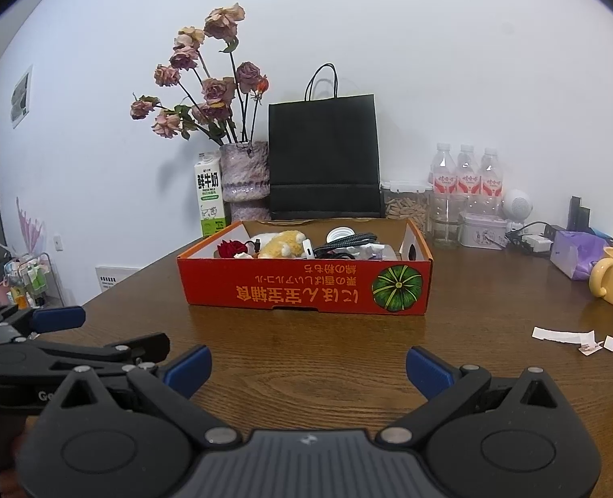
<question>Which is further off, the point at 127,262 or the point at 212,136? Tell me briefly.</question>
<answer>Farther: the point at 127,262</answer>
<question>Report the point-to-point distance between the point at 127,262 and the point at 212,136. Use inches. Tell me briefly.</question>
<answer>Roughly 28.7 in.</answer>
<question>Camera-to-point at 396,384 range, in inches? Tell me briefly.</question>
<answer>Depth: 9.2 in.</answer>
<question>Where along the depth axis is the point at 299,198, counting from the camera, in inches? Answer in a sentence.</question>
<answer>The camera is 27.4 in from the point at 299,198.</answer>
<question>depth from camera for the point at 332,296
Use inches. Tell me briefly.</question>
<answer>13.8 in, roughly.</answer>
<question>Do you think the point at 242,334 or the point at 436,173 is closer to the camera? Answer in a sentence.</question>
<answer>That's the point at 242,334.</answer>
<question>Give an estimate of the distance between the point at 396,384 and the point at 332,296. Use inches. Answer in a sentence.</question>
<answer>My estimate is 5.6 in.</answer>
